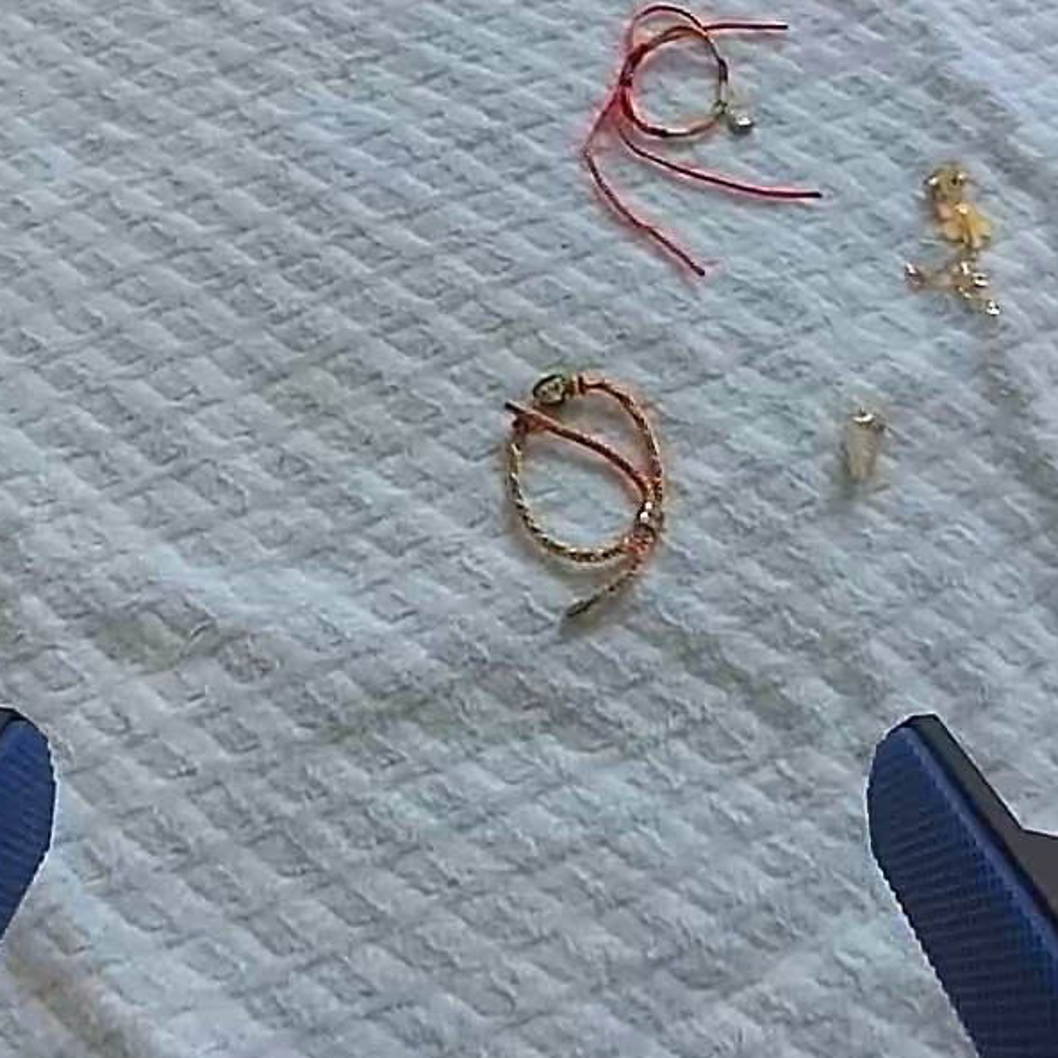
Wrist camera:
> the gold charm at (555, 393) broader than 0.07 m
True or false?
False.
> Please report the distance between the lens and the gold charm at (555, 393). Give it in m. Number only.
0.333
